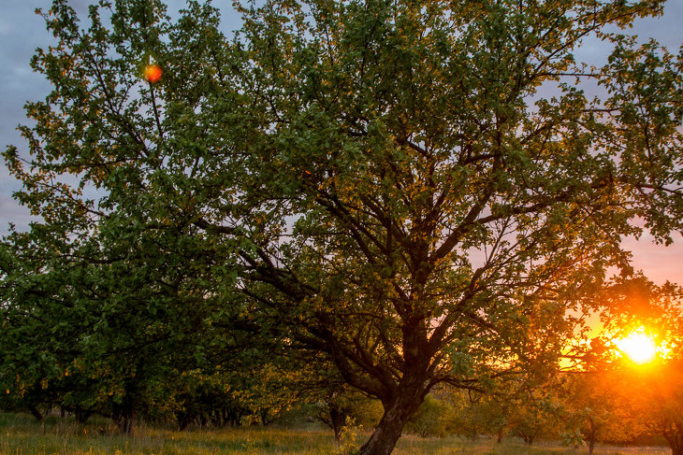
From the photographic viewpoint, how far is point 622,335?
9.47 metres

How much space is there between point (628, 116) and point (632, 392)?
60.4ft

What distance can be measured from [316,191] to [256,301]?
337cm

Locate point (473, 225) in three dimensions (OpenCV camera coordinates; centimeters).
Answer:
(297, -6, 1010)

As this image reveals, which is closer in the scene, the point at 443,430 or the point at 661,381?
the point at 661,381

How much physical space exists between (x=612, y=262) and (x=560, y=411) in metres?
3.54

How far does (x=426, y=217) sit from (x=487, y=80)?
316 cm

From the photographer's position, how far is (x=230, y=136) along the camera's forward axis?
8.77 metres

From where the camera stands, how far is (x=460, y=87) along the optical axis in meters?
9.14

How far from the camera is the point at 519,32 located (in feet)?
27.5

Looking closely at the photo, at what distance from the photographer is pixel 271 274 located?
35.0ft

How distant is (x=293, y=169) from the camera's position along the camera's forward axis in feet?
28.1

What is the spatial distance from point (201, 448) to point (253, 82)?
1488 cm

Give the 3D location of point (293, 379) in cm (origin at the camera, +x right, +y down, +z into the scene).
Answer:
(-117, 398, 1283)

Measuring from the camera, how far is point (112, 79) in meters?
10.7

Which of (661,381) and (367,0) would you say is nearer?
(367,0)

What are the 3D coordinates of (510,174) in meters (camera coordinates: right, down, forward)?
(3.38, -1.07, 8.94)

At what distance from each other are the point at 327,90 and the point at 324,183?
6.31 feet

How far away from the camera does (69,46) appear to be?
1071cm

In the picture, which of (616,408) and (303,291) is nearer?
(303,291)

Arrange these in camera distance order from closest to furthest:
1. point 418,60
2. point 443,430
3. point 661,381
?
point 418,60, point 661,381, point 443,430

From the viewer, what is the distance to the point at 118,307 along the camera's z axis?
8.55 m

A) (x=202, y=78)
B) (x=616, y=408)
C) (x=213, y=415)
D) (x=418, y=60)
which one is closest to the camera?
(x=418, y=60)
